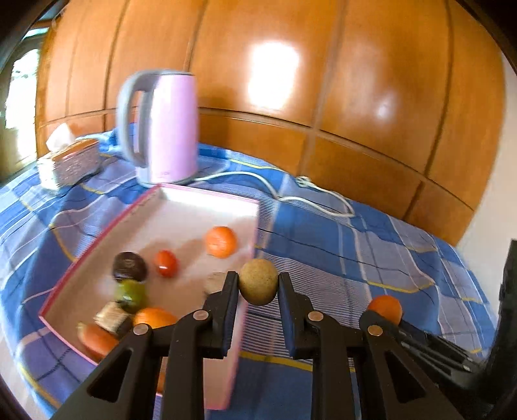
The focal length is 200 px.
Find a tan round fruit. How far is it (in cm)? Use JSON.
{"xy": [259, 274], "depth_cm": 11.0}
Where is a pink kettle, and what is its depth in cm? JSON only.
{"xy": [162, 151], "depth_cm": 33.0}
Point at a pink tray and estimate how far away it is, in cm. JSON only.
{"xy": [173, 217], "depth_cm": 29.6}
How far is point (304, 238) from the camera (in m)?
0.332
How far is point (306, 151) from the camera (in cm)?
50.3
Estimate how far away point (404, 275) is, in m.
0.299
